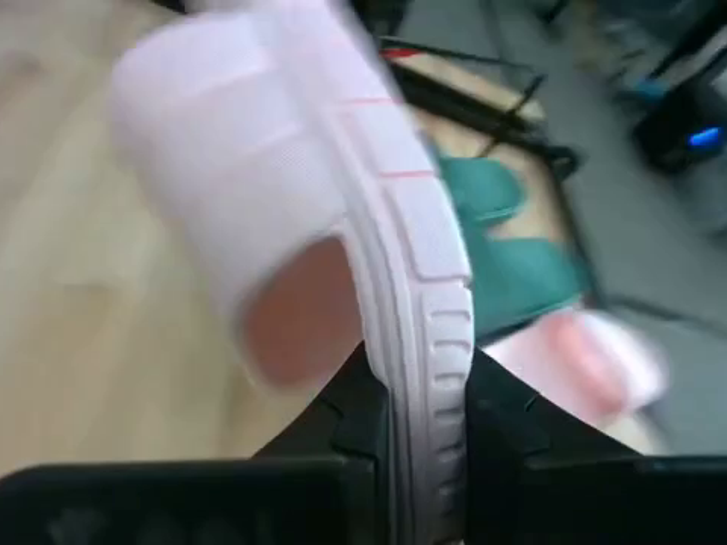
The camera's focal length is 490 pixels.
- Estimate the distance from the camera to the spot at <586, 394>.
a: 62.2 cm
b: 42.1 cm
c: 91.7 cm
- b
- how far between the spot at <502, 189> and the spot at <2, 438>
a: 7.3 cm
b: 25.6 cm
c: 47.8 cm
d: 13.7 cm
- c
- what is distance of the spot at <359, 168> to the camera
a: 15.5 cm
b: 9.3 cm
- b
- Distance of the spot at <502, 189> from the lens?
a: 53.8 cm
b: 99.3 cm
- a
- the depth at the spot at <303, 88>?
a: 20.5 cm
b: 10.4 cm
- b
